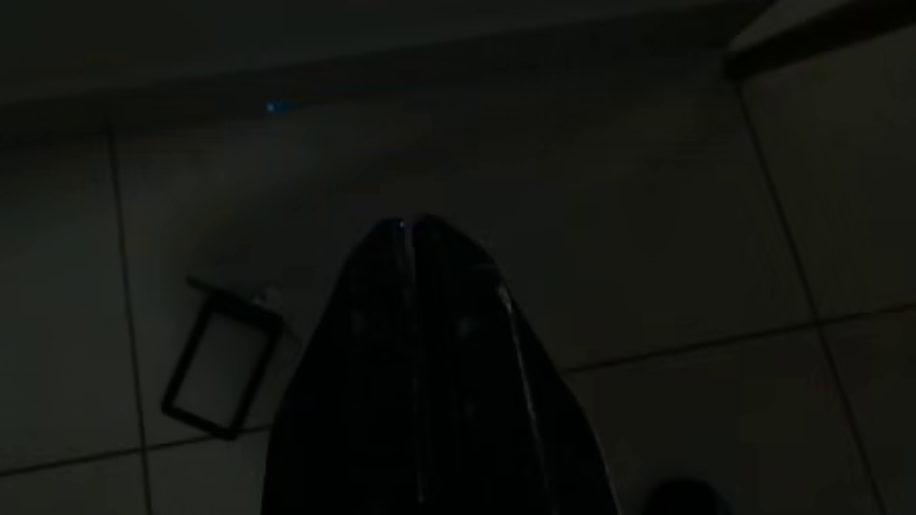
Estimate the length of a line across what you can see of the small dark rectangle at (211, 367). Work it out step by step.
True size ≈ 10.9 cm
Edge pixels: (188, 423), (242, 297)
Apparent size = √((242 − 188)² + (423 − 297)²) = 137 px
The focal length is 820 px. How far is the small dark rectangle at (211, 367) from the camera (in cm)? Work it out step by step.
Depth = focal length × true size / apparent size = 820 × 10.9 / 137 = 65.2 cm
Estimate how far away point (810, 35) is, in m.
0.717
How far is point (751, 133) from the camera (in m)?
0.792
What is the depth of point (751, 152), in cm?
78.6
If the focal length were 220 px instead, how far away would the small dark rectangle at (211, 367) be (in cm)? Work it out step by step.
Depth = focal length × true size / apparent size = 220 × 10.9 / 137 = 17.5 cm
